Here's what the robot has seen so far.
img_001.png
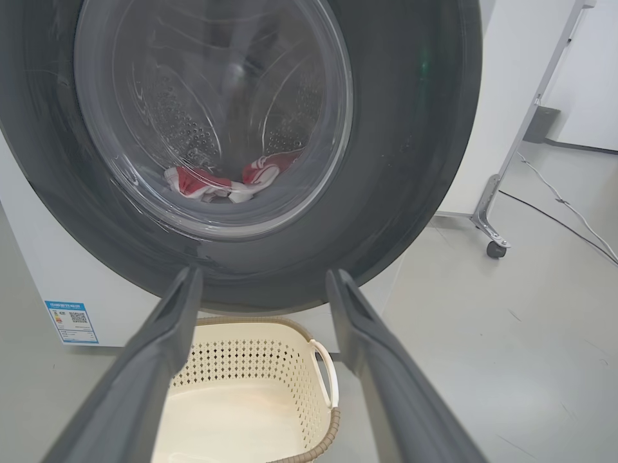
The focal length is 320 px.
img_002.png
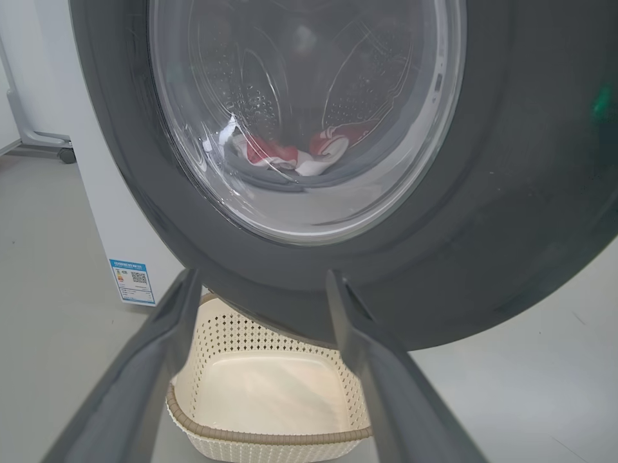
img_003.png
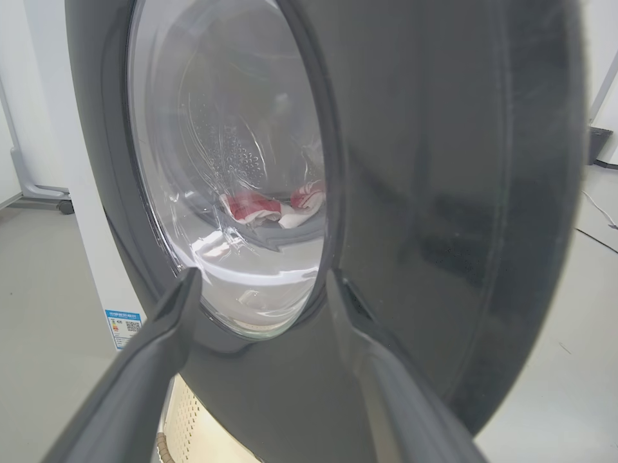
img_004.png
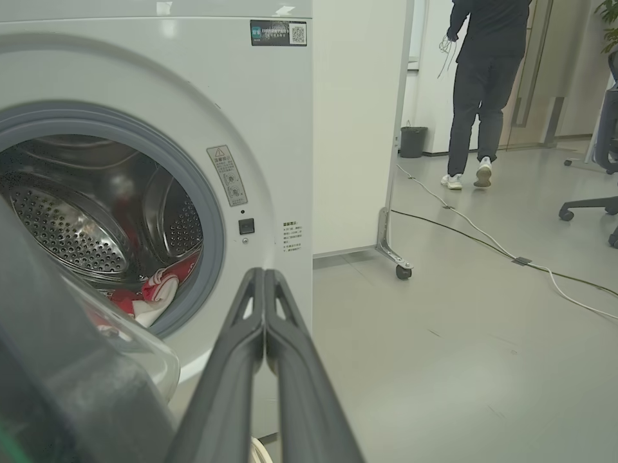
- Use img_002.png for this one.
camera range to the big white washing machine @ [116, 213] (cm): 45.8
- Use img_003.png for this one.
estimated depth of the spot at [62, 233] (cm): 98.5
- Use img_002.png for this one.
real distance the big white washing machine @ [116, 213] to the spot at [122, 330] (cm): 25.4
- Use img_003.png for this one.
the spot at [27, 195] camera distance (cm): 104.8
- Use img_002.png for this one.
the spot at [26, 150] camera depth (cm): 105.4
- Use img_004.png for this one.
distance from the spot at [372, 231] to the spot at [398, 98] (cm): 49.8
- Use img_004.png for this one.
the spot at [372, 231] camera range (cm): 132.1
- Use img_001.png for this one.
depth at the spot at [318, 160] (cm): 41.9
